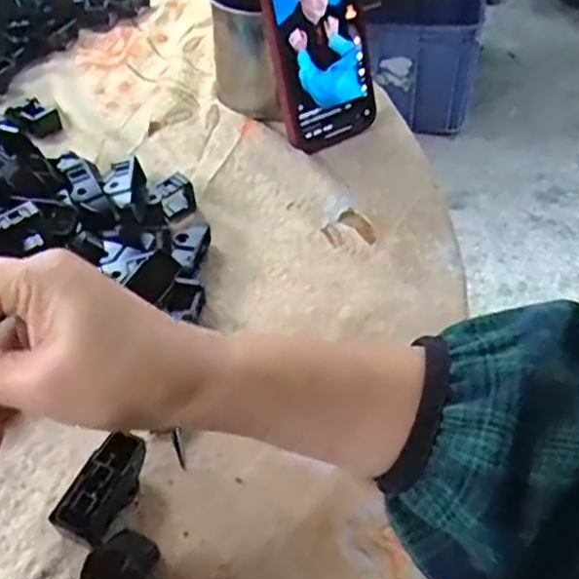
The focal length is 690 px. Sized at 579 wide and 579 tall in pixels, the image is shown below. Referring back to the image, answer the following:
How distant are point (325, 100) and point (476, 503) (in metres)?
0.323

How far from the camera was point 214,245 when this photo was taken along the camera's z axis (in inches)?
17.37

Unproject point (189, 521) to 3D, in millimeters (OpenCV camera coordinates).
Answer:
(-45, 103, 311)

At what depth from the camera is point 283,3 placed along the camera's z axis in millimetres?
463

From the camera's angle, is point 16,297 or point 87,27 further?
point 87,27

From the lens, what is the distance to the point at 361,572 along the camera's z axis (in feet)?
0.970

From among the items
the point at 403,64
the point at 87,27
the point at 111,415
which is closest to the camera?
the point at 111,415

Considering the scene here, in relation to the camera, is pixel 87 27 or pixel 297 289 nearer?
pixel 297 289

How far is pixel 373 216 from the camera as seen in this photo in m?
0.445

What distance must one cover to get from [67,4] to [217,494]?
0.530m

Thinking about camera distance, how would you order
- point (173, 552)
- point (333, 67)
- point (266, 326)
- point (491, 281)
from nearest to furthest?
point (173, 552), point (266, 326), point (333, 67), point (491, 281)

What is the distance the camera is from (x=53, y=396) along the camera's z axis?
0.240 meters

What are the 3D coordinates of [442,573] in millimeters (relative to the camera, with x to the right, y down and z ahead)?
(62, 115, 289)

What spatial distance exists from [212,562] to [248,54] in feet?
1.212

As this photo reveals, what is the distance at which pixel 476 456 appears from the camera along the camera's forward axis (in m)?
0.268

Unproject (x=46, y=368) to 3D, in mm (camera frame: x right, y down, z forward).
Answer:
(-85, 28, 240)

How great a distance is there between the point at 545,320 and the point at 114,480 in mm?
200

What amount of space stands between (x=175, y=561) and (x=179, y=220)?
0.744 feet

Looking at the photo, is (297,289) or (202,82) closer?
(297,289)

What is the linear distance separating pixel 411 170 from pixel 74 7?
39.0 cm

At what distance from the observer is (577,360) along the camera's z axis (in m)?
0.300

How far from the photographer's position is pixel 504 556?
273mm

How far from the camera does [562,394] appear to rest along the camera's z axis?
0.285 m
